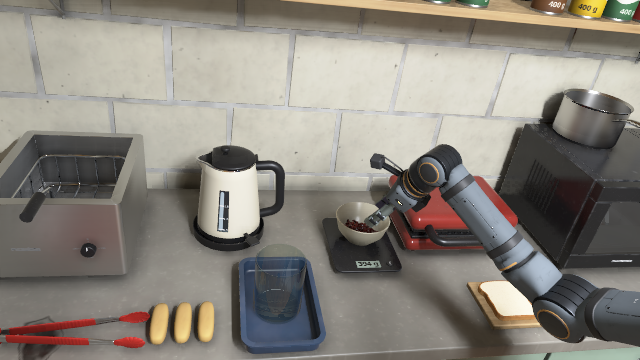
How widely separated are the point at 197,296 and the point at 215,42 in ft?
2.015

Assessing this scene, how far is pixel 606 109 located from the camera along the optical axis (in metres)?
1.381

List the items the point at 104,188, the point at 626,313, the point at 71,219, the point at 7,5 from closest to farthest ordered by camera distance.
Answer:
the point at 626,313
the point at 71,219
the point at 7,5
the point at 104,188

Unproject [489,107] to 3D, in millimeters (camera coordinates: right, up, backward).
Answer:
(505, 216, -1412)

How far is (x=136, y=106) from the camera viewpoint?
48.44 inches

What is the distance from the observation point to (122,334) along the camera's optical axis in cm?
91.9

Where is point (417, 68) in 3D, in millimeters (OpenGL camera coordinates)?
(269, 307, -1307)

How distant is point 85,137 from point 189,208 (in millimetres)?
314

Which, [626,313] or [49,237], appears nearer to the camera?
[626,313]

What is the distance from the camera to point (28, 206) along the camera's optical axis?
83.6 centimetres

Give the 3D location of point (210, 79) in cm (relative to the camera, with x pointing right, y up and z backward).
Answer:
(-28.3, 26.0, -122.7)

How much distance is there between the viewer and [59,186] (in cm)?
119.6

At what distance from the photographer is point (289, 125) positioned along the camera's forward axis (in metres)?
1.332

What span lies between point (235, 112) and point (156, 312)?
22.54 inches

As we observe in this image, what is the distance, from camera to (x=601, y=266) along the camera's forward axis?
1260mm

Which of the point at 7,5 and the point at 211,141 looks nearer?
the point at 7,5

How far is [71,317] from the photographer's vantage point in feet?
3.080

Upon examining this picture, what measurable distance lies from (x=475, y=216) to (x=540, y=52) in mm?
749

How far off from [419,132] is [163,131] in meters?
0.731

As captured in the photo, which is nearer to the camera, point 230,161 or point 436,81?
point 230,161

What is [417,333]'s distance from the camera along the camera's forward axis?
1011 millimetres

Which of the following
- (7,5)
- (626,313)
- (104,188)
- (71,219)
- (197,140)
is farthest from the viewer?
(197,140)

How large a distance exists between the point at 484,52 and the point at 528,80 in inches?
6.96
